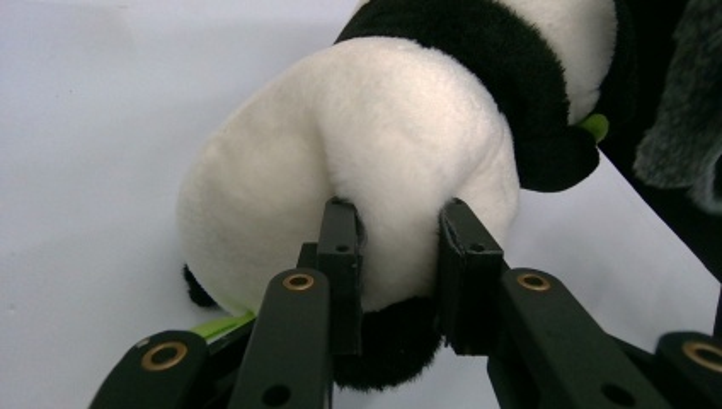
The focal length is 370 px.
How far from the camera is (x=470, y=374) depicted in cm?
21.4

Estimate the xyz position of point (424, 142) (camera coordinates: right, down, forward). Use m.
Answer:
(0.017, -0.016, 0.096)

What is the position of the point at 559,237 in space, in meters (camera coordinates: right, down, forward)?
(0.181, 0.031, 0.331)

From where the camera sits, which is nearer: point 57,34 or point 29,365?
point 29,365

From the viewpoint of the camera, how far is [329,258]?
7.5cm

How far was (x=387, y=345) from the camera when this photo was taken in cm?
10.1

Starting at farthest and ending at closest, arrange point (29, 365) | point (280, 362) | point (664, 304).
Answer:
1. point (664, 304)
2. point (29, 365)
3. point (280, 362)

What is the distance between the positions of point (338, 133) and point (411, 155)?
25 millimetres

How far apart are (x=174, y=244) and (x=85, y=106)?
8.6 cm

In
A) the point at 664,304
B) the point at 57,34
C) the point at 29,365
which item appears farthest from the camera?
the point at 664,304

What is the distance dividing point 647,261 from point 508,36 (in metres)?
0.384

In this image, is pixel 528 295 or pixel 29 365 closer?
pixel 528 295

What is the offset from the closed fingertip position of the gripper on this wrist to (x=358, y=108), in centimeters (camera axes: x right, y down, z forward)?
(-1.1, -3.6, 0.2)

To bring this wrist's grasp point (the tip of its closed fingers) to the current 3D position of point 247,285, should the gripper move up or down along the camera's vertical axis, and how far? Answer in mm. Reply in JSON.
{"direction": "down", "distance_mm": 21}

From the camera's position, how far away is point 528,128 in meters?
0.146

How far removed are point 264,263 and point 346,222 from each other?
0.138 feet

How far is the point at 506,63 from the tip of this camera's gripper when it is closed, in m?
0.075

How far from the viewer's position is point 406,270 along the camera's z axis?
0.094m

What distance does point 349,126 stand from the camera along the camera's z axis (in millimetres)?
114

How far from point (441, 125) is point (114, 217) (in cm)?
14.8

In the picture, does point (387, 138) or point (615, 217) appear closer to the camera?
point (387, 138)

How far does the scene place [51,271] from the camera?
144 millimetres

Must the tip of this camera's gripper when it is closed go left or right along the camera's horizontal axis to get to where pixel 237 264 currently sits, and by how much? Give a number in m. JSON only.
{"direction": "left", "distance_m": 0.050}

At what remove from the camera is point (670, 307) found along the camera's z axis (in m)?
0.365

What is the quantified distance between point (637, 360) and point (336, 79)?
0.098 m

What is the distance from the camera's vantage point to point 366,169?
9.3 cm

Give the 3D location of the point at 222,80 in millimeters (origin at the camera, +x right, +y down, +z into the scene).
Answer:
(-87, -78, 234)
